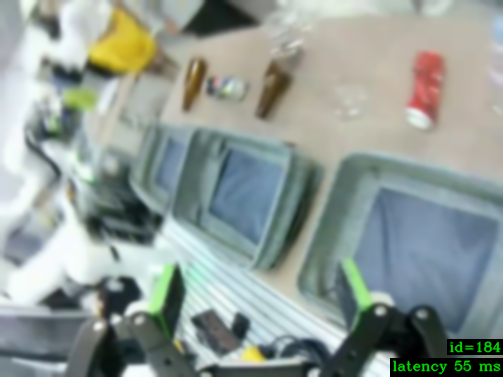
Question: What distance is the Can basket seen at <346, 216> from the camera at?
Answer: Roughly 423 millimetres

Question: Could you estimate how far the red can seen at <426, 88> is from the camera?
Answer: Roughly 352 millimetres

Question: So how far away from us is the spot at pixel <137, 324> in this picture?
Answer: Roughly 90 millimetres

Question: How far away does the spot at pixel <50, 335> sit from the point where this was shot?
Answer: Roughly 2892 millimetres

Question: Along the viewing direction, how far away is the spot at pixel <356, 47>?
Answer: Roughly 498 millimetres

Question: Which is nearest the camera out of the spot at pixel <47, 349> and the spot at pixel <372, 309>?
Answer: The spot at pixel <372, 309>

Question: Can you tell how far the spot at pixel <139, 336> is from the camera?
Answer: Roughly 85 millimetres

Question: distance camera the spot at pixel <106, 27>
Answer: Roughly 1819 millimetres

